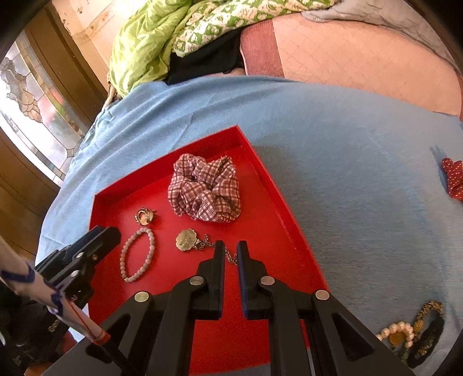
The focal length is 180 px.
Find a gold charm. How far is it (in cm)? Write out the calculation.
Location: (187, 239)
Edge pixels: (178, 249), (194, 231)
Apparent size = √((194 − 178)² + (249 − 231)²) = 24 px
True size ≈ 2.6 cm
Distance = focal length × true size ÷ apparent size = 180 × 2.6 ÷ 24 = 19.5 cm
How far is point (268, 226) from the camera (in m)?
0.170
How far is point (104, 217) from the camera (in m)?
0.227
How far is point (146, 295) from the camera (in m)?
0.067
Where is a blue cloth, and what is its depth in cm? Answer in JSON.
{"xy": [352, 159], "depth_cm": 18.1}
